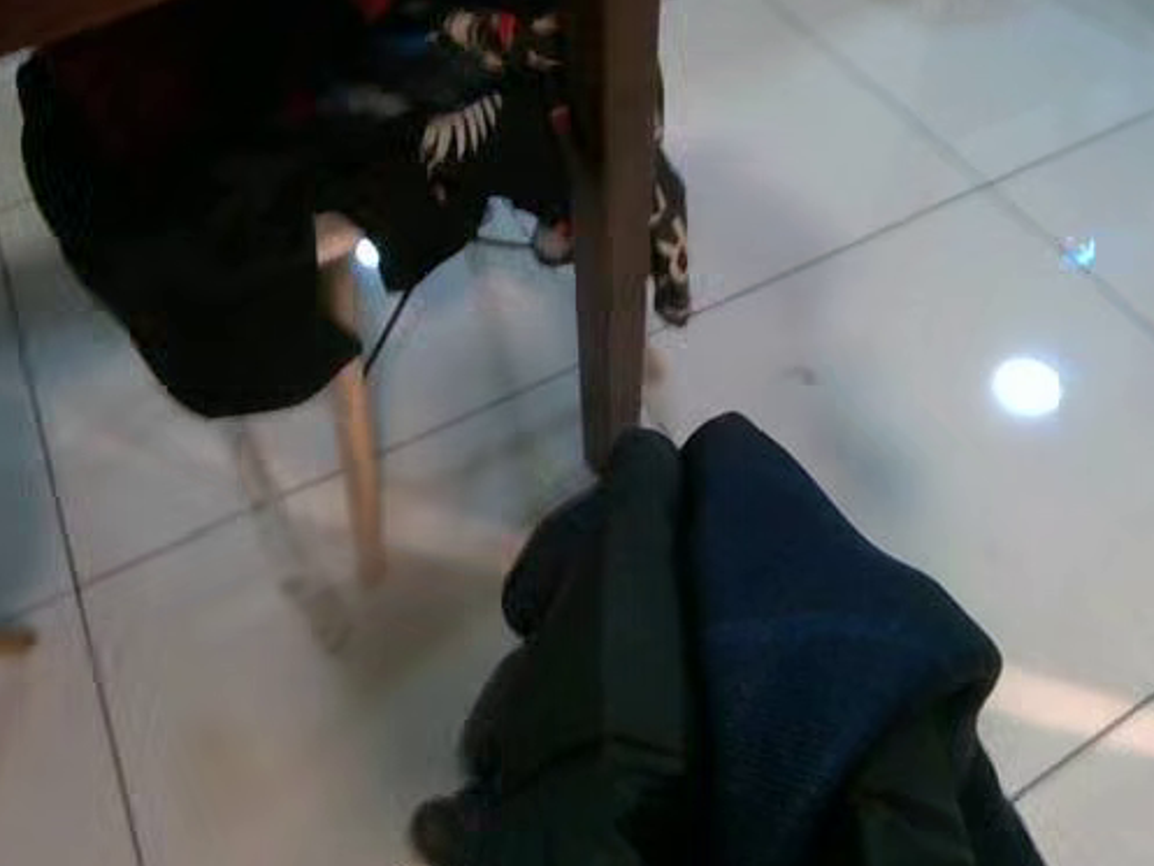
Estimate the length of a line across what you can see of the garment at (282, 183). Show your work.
Real size ≈ 32.3 cm
Edges: (71, 261), (559, 82)
Size in pixels = √((559 - 71)² + (261 - 82)²) = 520 px
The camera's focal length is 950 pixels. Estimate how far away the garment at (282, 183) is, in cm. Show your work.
Depth = focal length · real size / size in pixels = 950 · 32.3 / 520 = 59.0 cm
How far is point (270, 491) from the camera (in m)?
0.897
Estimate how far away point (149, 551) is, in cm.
86.4
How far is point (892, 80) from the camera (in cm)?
129.4
